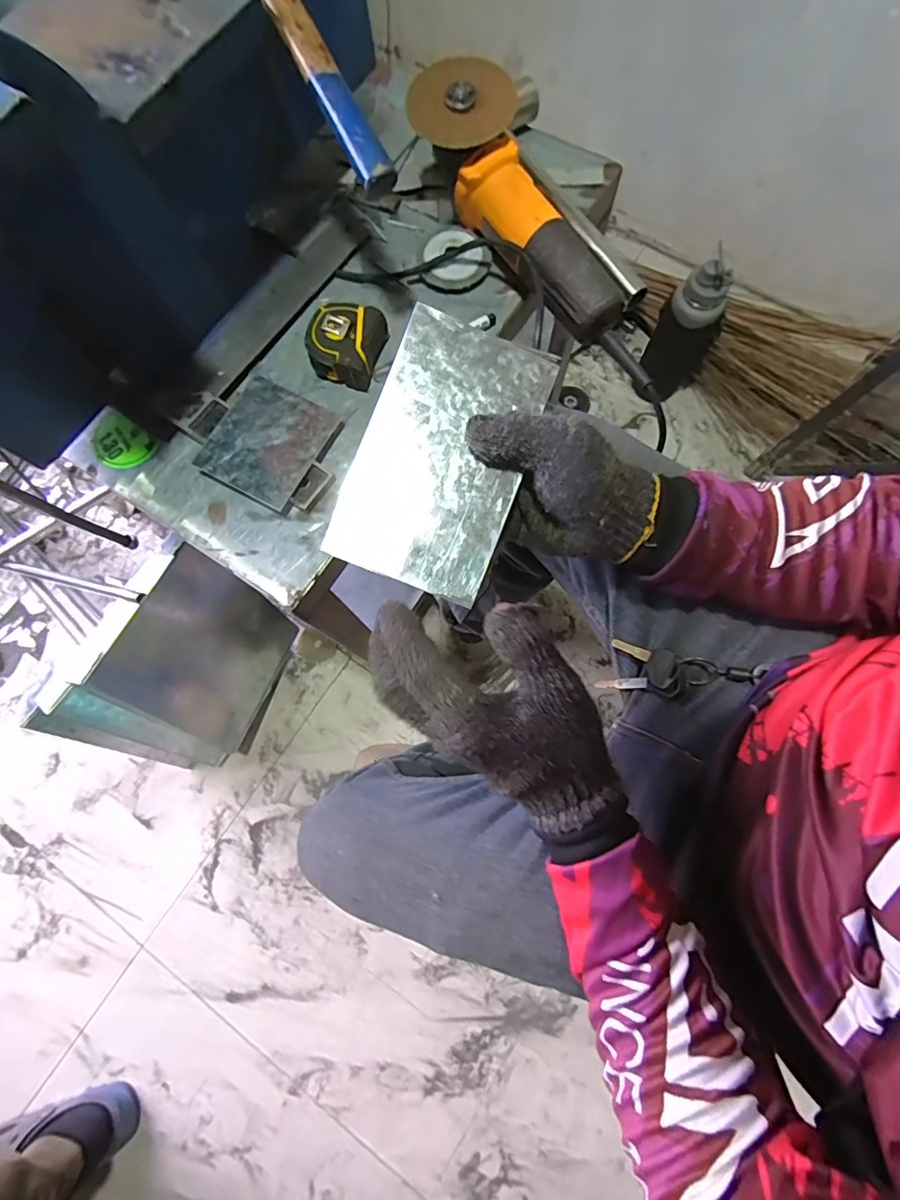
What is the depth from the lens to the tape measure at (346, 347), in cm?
49.3
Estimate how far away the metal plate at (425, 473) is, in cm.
31.3
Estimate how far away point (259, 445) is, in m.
0.47
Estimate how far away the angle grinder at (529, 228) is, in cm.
48.8
